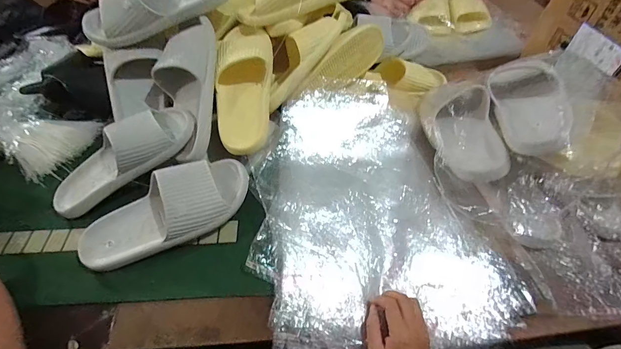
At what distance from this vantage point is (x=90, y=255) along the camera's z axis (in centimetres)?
46.3

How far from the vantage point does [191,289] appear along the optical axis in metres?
0.472

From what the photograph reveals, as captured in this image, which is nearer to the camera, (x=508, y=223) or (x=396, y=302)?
(x=396, y=302)

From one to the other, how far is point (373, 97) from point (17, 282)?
64.3 cm

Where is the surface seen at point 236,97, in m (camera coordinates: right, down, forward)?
(-0.129, -0.134, 0.549)

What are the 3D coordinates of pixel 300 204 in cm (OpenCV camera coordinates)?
(-1.6, 4.7, 49.8)

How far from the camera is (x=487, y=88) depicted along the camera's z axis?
541mm

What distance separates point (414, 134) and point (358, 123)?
0.110m

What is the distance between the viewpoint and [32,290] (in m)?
0.447

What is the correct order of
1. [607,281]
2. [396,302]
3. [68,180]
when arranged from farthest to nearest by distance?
[68,180]
[607,281]
[396,302]

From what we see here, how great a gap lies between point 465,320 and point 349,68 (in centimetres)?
48.5

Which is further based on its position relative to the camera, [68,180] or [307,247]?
[68,180]

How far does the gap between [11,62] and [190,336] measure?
0.763 meters

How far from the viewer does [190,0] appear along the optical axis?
22.43 inches

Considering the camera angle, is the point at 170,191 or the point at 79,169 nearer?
the point at 170,191

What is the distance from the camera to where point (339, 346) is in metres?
0.411

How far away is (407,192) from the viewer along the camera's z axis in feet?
1.757

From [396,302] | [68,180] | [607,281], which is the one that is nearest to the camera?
[396,302]

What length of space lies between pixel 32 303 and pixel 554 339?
0.735 m

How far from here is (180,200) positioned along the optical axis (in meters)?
0.454

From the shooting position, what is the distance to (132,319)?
0.429m

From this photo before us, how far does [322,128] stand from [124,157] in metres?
0.326

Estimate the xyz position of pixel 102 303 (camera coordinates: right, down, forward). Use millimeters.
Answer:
(-297, 184, 445)
